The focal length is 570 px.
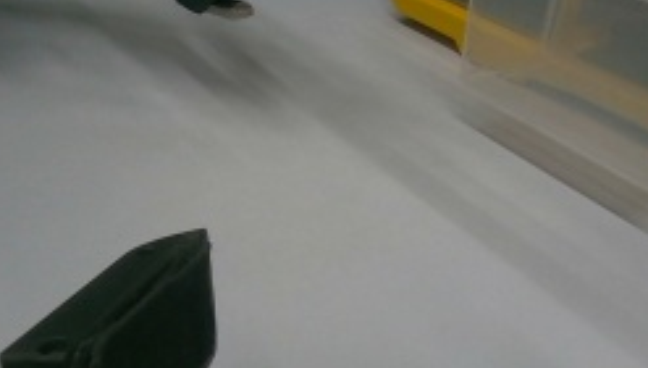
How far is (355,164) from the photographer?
0.850 ft

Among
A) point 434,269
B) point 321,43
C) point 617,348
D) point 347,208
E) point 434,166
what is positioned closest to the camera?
point 617,348

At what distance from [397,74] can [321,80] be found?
4.6 centimetres

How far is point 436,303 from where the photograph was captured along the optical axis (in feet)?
0.620

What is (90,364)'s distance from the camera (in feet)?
0.212

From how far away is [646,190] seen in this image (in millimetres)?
248

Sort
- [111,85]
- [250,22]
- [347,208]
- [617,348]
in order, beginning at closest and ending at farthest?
[617,348] < [347,208] < [111,85] < [250,22]

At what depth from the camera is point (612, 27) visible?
0.653ft

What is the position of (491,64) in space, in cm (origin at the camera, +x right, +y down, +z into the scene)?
(7.7, -5.5, 25.8)

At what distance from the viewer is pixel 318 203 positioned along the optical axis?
235 millimetres

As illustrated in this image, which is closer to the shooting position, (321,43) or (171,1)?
(321,43)

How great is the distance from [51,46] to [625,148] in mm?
313

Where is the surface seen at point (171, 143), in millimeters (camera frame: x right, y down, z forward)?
(-67, -18, 270)

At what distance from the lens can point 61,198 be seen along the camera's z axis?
0.234 meters

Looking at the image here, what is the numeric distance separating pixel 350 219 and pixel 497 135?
0.346 feet

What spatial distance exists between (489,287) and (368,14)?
0.280 meters

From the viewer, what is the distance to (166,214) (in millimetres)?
227

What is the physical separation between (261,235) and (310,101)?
0.112 metres

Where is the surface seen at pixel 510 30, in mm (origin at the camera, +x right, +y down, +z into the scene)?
(80, -66, 241)

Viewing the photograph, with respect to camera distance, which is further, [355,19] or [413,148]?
[355,19]

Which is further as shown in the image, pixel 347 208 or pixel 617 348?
pixel 347 208

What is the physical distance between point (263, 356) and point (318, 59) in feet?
0.735

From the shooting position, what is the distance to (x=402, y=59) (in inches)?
14.22
